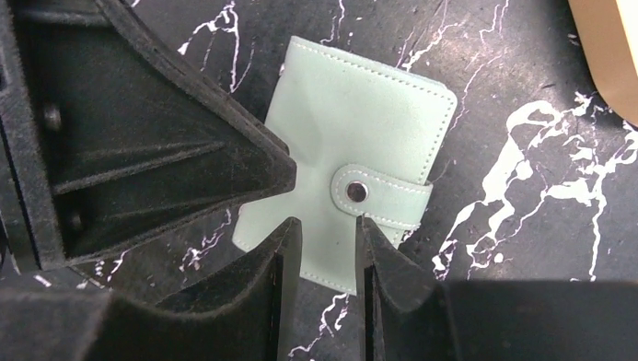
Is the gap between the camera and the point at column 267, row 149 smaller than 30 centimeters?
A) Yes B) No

A)

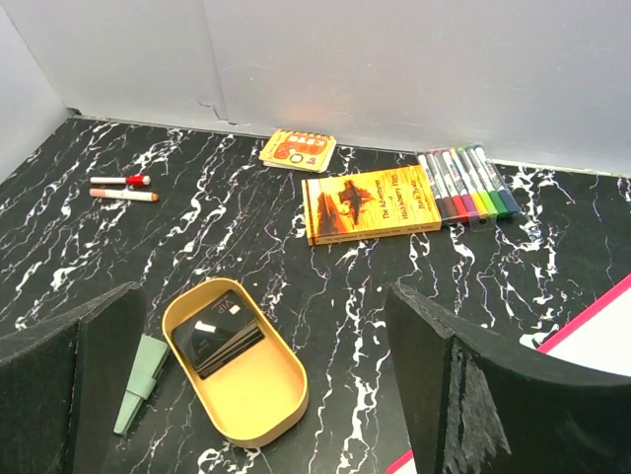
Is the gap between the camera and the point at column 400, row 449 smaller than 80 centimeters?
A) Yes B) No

A)

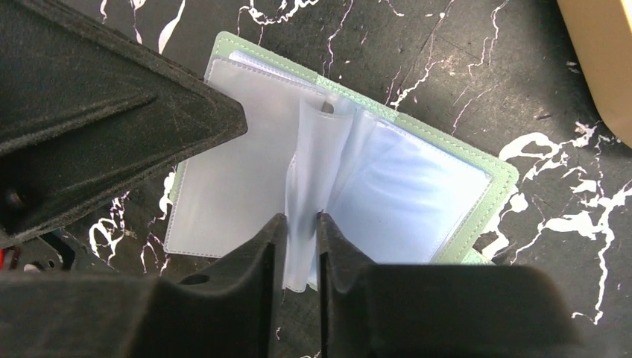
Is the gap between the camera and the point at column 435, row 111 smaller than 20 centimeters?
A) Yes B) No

A)

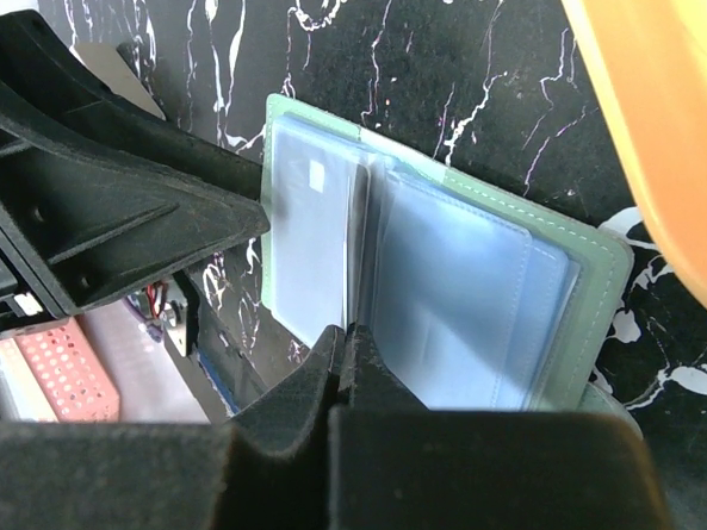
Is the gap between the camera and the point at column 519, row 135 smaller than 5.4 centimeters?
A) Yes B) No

B)

